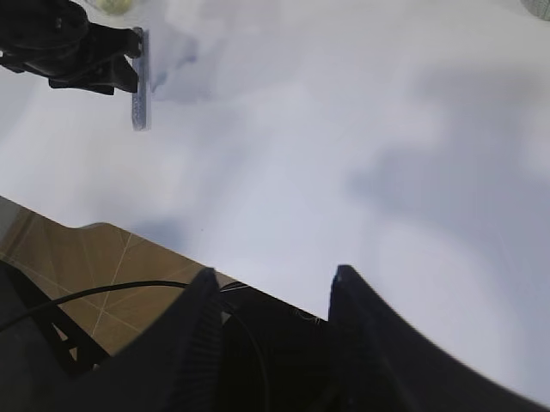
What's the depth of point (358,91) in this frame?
42.5 cm
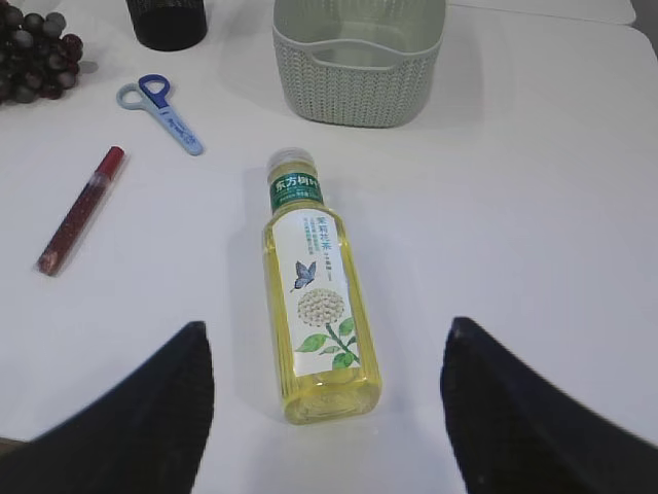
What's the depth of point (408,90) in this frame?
44.4 cm
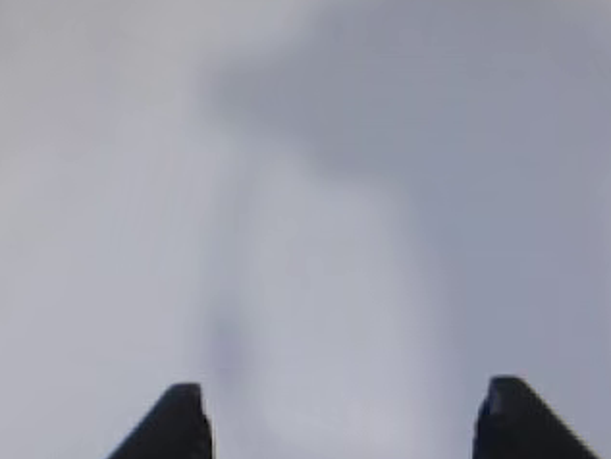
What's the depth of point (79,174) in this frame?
36.2 cm
